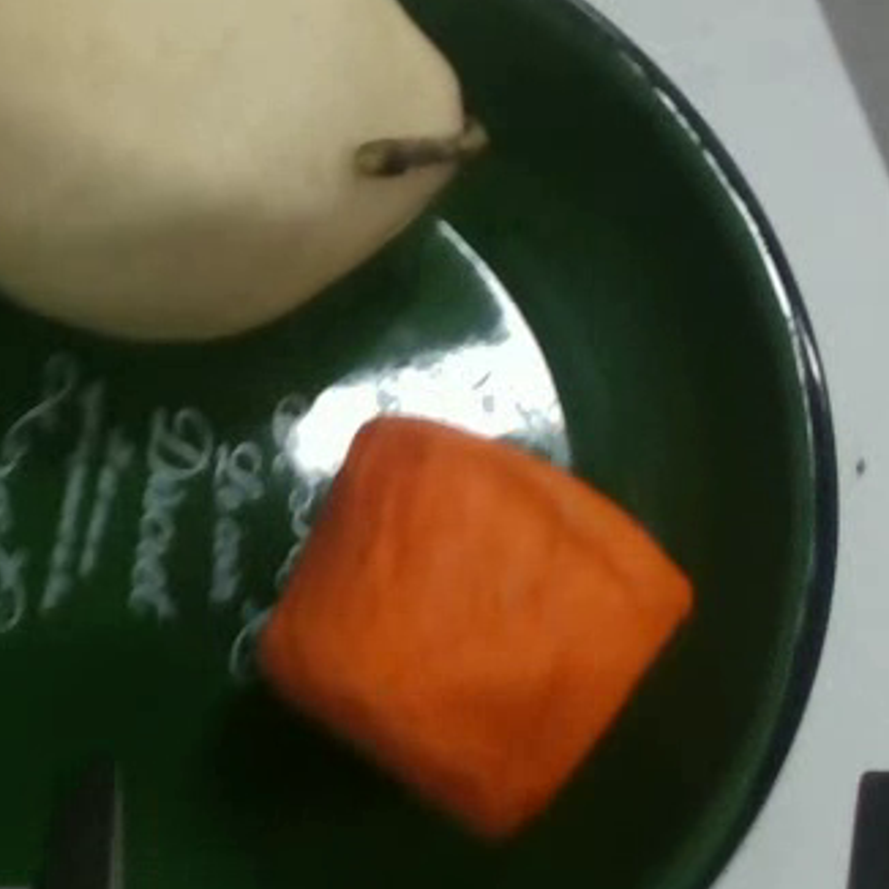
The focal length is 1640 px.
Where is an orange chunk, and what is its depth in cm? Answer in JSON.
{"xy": [470, 617], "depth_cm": 24.5}
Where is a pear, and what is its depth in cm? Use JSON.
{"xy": [197, 113], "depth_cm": 26.7}
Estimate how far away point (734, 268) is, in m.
0.298
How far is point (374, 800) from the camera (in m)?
0.292
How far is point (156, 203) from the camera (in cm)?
26.8
